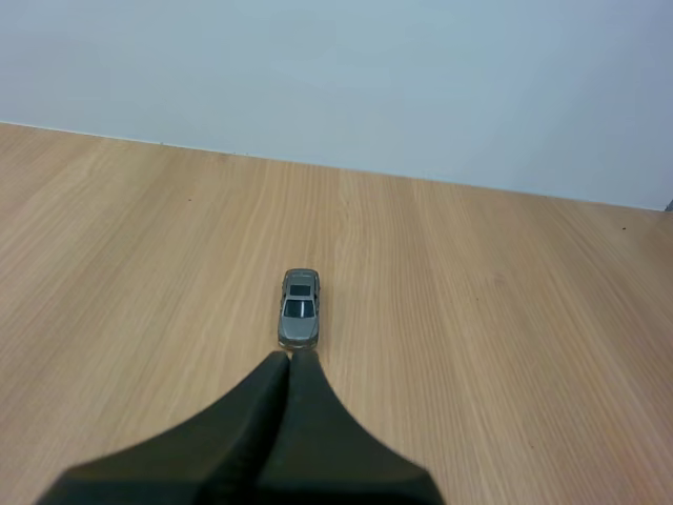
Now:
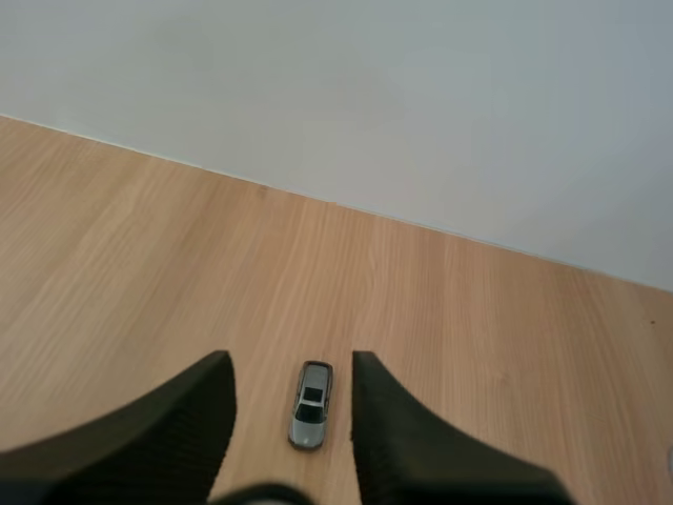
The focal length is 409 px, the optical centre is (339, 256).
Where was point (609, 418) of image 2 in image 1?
[610, 300]
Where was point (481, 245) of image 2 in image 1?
[446, 185]
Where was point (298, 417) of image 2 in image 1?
[286, 313]
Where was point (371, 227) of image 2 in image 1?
[337, 176]
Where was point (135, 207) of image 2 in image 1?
[89, 174]
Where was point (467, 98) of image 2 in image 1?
[405, 22]
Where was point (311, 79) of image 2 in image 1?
[259, 23]
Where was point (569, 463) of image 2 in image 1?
[584, 338]
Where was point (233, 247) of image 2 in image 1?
[198, 197]
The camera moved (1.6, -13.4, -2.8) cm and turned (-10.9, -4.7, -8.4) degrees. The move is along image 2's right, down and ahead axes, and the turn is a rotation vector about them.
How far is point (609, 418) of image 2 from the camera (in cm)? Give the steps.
Match in image 1: (610, 300)
Lens distortion: small
Corrected for the turn = (610, 300) rotated by (10.9, 4.7, 8.4) degrees = (653, 266)
Parallax in y = 266 - 418 = -152 px
Pixels from centre = 266 - 256 = 10 px
Depth = (focal length × move down - pixels from centre × move ahead) / parallax = (409 × (-13.4) - 10 × (-2.8)) / (-152) = (-5480.6 - (-28)) / (-152) = -5452.6 / (-152) = 35.9 cm
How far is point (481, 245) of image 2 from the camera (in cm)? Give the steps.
Match in image 1: (446, 185)
Lens distortion: small
Corrected for the turn = (446, 185) rotated by (10.9, 4.7, 8.4) degrees = (505, 119)
Parallax in y = 119 - 245 = -126 px
Pixels from centre = 119 - 256 = -137 px
Depth = (focal length × move down - pixels from centre × move ahead) / parallax = (409 × (-13.4) - (-137) × (-2.8)) / (-126) = (-5480.6 - 383.6) / (-126) = -5864.2 / (-126) = 46.5 cm
